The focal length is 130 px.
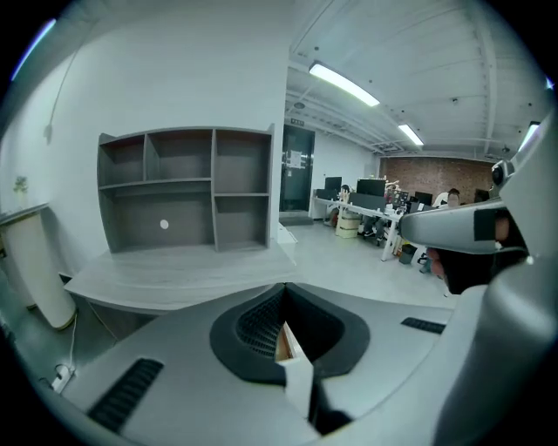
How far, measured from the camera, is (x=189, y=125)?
482mm

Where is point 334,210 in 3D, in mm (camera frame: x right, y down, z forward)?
(1470, -257, 3372)

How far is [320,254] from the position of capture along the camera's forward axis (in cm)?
196.8

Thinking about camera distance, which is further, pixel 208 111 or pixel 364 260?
pixel 364 260

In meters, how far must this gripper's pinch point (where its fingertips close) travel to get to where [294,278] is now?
0.382

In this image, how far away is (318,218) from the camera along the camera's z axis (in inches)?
149.05

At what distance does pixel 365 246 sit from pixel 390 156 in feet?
11.976

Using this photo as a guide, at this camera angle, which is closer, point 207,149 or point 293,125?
point 207,149

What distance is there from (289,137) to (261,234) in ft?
10.354

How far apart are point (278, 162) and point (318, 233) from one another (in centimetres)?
242.7

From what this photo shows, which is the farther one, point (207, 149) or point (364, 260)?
point (364, 260)

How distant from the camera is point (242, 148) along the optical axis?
1.976ft

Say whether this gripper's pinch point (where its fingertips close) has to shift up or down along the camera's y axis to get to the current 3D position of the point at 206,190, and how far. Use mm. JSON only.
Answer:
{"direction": "up", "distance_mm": 201}

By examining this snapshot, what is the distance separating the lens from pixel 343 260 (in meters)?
1.826

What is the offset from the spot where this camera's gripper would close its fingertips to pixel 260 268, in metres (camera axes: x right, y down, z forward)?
(-0.085, 0.140, 0.388)

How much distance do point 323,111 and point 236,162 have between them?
2601 mm

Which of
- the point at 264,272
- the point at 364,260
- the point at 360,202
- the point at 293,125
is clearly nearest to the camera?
the point at 264,272

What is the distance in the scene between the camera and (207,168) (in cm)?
57.3

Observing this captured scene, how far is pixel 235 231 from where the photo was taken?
712 millimetres

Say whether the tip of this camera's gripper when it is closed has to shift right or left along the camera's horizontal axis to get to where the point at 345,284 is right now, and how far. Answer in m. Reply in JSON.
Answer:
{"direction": "right", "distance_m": 0.751}

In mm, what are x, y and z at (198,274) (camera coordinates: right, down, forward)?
(-300, 204, 420)

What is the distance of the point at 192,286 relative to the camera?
36.0 cm

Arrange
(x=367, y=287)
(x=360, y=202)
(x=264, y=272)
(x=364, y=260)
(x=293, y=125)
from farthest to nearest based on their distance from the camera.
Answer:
(x=293, y=125), (x=360, y=202), (x=364, y=260), (x=367, y=287), (x=264, y=272)

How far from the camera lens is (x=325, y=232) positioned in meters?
2.961

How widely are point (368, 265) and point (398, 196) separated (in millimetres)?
1200

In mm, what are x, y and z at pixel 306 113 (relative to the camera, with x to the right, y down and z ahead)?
(624, -2479, 2537)

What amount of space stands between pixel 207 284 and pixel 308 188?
11.287ft
